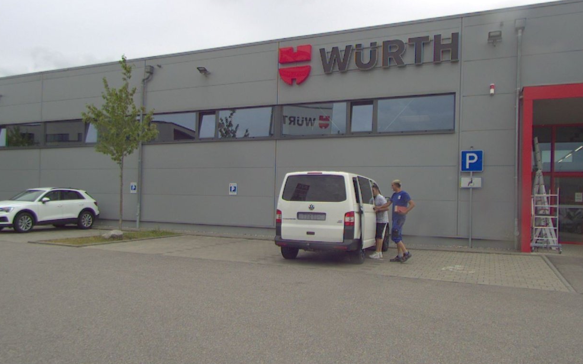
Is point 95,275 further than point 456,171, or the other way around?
point 456,171

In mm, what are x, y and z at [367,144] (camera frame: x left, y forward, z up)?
(-2407, 15351, 1170)

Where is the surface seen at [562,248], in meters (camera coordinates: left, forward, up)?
(-7.19, 12.93, -1.73)

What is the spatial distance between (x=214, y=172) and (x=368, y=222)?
8.23 metres

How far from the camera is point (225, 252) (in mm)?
10986

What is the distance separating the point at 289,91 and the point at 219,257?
794cm

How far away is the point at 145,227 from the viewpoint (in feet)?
55.0

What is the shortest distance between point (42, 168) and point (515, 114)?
1920cm

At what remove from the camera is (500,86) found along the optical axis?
14002 millimetres

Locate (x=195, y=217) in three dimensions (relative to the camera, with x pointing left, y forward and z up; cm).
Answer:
(371, 1778, -132)

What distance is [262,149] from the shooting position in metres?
16.8

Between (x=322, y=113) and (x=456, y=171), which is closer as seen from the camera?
(x=456, y=171)

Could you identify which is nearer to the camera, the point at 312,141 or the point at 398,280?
the point at 398,280

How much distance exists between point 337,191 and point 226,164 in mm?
8129

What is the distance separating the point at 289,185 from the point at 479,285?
172 inches

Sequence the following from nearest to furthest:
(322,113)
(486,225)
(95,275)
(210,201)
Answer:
(95,275), (486,225), (210,201), (322,113)

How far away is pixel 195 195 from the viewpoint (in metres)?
17.8

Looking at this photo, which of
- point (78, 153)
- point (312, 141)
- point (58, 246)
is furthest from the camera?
point (78, 153)

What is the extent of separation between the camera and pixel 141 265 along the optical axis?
900 cm

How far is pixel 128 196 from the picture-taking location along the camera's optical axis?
19026 mm

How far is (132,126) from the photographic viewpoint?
14759 mm

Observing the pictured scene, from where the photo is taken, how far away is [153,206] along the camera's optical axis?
18472mm

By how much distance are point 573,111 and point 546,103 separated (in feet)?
6.20
